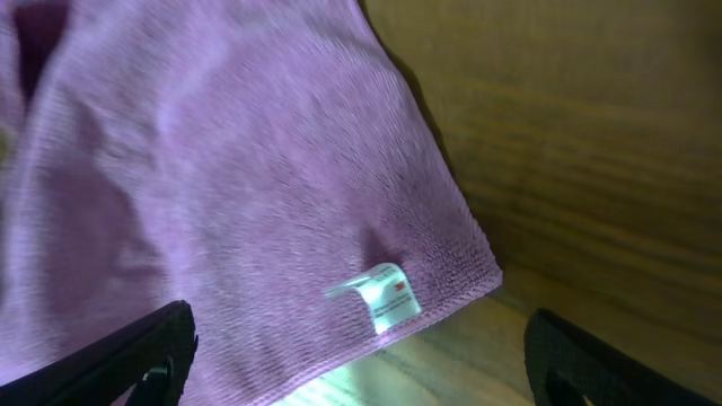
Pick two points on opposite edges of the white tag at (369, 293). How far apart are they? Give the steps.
Real size ≈ 2.2 cm
Endpoints: (360, 275), (388, 327)
Size in the image = √((388 - 360)² + (327 - 275)²) = 59 px
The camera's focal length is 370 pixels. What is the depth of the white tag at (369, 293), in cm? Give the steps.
Distance = focal length × real size / size in the image = 370 × 2.2 / 59 = 13.8 cm
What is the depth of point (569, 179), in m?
0.123
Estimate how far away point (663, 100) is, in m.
0.117
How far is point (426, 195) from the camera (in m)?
0.138
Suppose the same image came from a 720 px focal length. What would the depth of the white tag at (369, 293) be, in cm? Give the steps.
Distance = focal length × real size / size in the image = 720 × 2.2 / 59 = 26.8 cm
